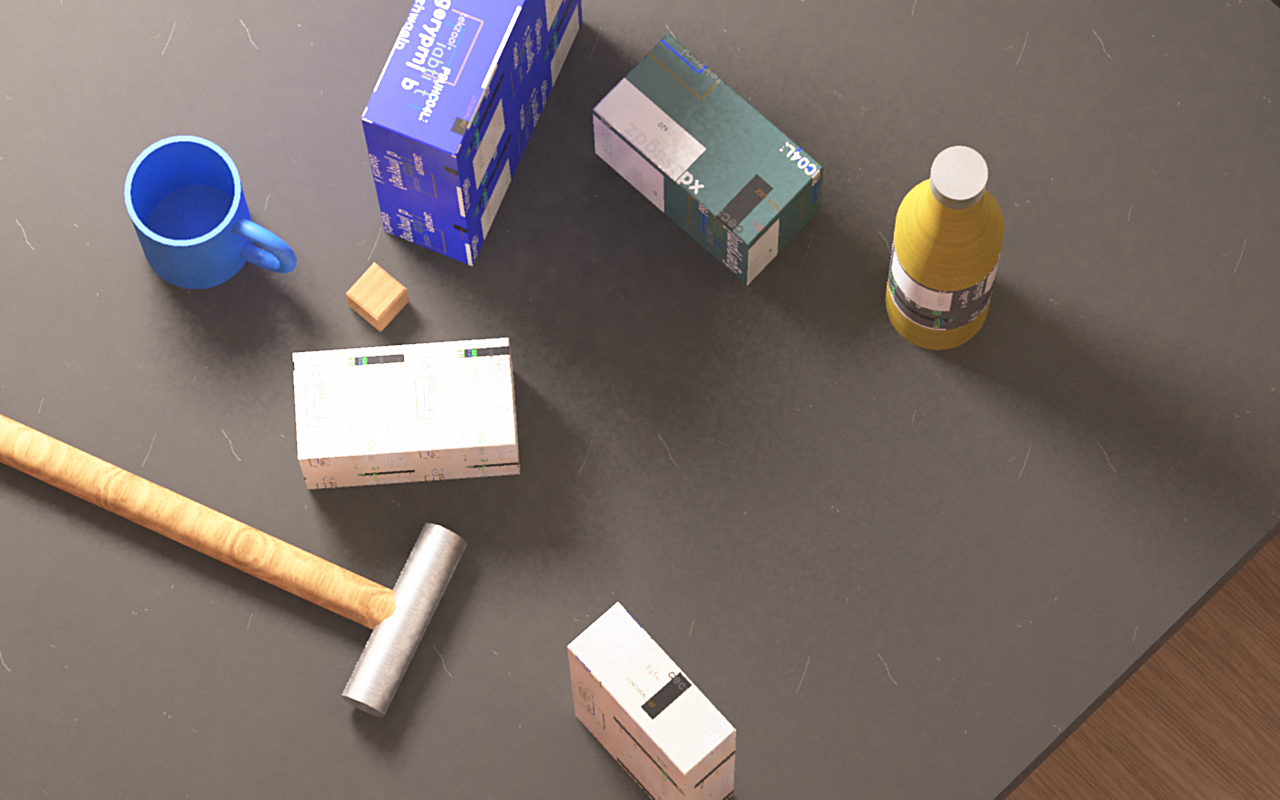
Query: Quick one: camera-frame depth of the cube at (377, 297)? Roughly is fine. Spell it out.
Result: Two hundred sixty-five centimetres.
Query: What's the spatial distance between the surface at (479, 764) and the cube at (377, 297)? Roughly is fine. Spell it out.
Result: Twenty-eight centimetres.
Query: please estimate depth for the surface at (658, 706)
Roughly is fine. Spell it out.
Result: Two hundred forty-three centimetres.
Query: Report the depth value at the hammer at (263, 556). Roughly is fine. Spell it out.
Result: Two hundred sixty-one centimetres.
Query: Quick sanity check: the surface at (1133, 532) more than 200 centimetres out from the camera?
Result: Yes.
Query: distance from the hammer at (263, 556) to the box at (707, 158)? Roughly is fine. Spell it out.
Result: Thirty-four centimetres.
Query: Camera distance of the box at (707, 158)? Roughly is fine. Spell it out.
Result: Two hundred sixty-one centimetres.
